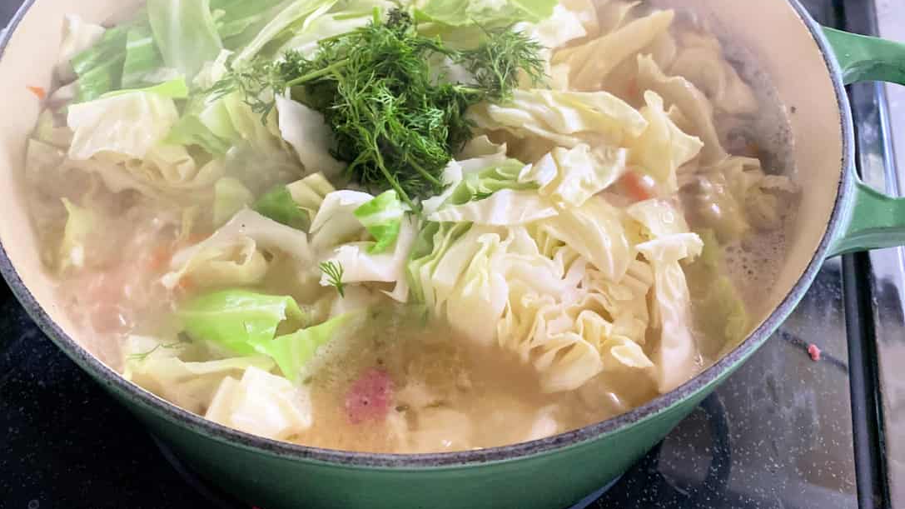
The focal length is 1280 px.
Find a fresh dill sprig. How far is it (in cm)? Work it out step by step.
Location: (391, 97)
Edges: (211, 91), (541, 78)
Span in the image = √((541 - 211)² + (91 - 78)²) = 330 px
Actual span ≈ 11.5 cm
Distance from the camera = focal length × actual span / span in the image = 1280 × 11.5 / 330 = 44.6 cm
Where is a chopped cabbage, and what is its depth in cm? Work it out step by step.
Location: (562, 117)
Edges: (469, 112), (646, 122)
Span in the image = √((646 - 469)² + (122 - 112)²) = 177 px
Actual span ≈ 6.3 cm
Distance from the camera = focal length × actual span / span in the image = 1280 × 6.3 / 177 = 45.6 cm
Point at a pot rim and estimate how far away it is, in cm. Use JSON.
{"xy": [406, 460], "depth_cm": 34.2}
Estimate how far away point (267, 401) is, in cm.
39.0
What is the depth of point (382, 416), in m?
0.41
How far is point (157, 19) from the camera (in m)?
0.50
